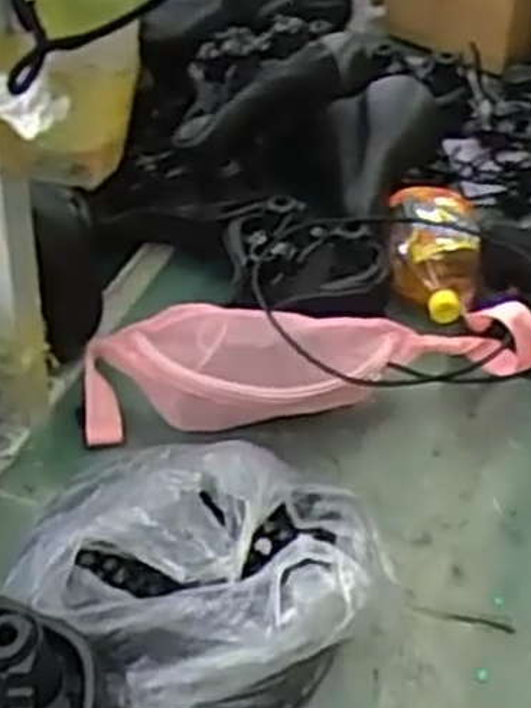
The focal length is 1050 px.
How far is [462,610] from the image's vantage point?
32.40 inches

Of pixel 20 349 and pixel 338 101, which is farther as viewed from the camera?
pixel 338 101

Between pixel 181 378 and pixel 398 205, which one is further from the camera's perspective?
pixel 398 205

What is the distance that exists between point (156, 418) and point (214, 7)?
0.69m

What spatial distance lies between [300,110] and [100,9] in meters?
0.55

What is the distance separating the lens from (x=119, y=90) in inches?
32.57

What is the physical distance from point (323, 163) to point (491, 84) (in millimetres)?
356

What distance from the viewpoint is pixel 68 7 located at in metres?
0.76

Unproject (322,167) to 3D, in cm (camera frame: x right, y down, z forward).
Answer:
(7.5, -24.7, 137.2)

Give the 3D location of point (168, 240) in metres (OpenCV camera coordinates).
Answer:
(-0.114, -0.134, 1.226)

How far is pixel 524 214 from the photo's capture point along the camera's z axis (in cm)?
126.4

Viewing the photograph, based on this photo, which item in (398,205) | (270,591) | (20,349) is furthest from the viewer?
(398,205)

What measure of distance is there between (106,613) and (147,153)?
2.166 ft

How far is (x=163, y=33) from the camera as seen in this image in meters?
1.38

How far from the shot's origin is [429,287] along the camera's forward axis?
112.2cm

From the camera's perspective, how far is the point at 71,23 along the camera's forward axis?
0.76m

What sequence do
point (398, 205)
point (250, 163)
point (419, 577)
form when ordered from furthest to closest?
1. point (250, 163)
2. point (398, 205)
3. point (419, 577)

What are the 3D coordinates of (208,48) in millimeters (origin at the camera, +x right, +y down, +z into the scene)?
(-68, -363, 1228)

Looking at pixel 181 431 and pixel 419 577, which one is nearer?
pixel 419 577

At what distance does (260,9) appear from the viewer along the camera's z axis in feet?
5.71

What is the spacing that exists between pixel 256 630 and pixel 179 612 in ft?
0.17

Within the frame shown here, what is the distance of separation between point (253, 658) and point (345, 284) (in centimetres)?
44.9

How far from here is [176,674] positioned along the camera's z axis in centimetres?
72.5
